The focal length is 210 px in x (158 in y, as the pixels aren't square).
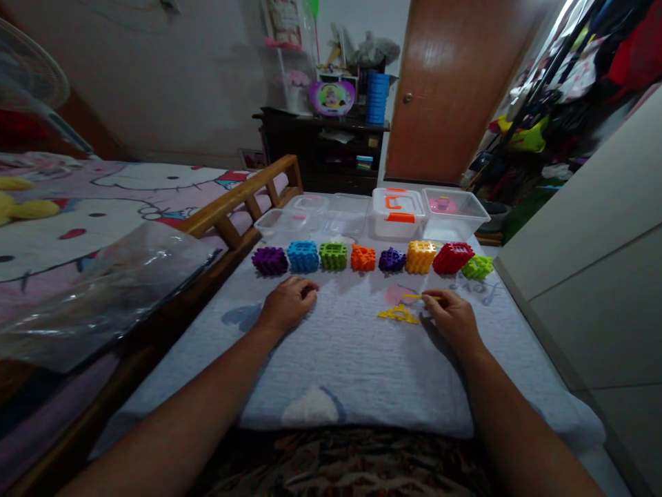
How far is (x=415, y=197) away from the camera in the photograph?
59.4 centimetres

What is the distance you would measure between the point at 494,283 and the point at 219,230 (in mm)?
700

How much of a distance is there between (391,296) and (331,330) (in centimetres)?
14.0

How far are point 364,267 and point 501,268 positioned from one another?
3.543ft

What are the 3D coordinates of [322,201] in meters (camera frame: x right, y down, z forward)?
(-0.020, -0.183, 0.642)

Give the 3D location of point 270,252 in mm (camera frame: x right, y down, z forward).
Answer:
(-116, 11, 478)

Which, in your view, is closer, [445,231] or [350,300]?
[350,300]

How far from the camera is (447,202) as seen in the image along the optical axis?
1.278 meters

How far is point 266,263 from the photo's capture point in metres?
0.465

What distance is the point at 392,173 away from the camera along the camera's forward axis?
2.333m

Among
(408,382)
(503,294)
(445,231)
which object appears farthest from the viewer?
(445,231)

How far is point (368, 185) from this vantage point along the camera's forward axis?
6.084 feet

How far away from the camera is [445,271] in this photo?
45.3cm

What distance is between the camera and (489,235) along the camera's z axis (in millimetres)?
1217

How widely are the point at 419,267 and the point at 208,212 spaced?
0.528 metres

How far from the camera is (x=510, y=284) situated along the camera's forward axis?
95.7 cm

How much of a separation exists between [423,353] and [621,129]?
107.5cm

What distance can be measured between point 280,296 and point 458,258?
1.164 feet

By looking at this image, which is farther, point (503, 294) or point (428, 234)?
point (428, 234)

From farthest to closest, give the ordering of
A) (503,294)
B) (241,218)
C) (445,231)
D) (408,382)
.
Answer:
(241,218)
(445,231)
(503,294)
(408,382)

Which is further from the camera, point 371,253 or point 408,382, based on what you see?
point 371,253

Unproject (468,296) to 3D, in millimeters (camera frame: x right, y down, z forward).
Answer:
(295, 139, 411)

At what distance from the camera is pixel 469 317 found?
11.49 inches
